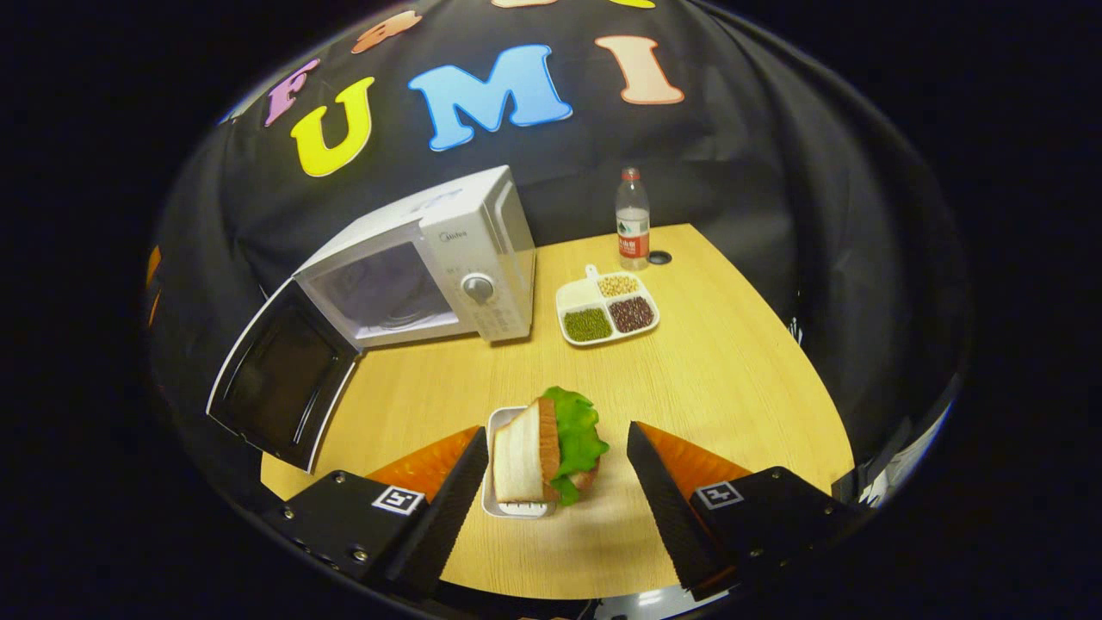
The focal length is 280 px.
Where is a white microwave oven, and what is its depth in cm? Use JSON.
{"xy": [407, 294], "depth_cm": 45.8}
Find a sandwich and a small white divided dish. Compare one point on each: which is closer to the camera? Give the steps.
Sandwich: pixel (548, 446), depth ≈ 19.4 cm
Small white divided dish: pixel (579, 295), depth ≈ 47.2 cm
Depths: 19.4 < 47.2
Closer: sandwich
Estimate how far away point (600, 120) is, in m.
0.46
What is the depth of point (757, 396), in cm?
26.3
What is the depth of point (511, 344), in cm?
44.4
